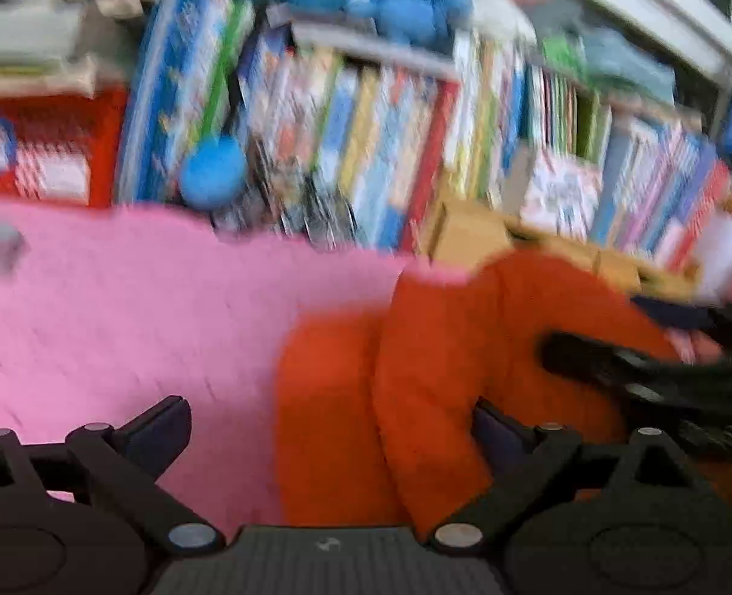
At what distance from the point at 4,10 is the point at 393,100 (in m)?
0.453

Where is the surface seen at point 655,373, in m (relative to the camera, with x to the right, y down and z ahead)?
(0.102, 0.026, 0.134)

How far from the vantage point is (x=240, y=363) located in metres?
0.268

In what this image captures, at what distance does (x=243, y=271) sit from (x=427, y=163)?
0.249 m

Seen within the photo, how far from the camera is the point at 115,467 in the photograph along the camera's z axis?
73mm

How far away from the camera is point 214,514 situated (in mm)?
165

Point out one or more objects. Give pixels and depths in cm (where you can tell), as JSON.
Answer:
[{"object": "red box", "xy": [6, 142], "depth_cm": 36.9}, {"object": "orange garment", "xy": [425, 379]}]

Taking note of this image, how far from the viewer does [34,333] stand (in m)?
0.221

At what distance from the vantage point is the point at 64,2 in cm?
29.5

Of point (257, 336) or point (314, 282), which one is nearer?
point (257, 336)

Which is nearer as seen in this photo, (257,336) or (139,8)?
(257,336)

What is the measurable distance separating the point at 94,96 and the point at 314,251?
0.289m

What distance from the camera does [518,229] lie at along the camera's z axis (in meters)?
0.532

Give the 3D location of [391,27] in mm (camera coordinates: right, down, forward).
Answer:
(35, -308, 454)

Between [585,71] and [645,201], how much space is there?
208mm

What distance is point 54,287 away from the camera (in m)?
0.270

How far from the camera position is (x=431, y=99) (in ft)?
1.595

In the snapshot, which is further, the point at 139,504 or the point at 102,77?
the point at 102,77
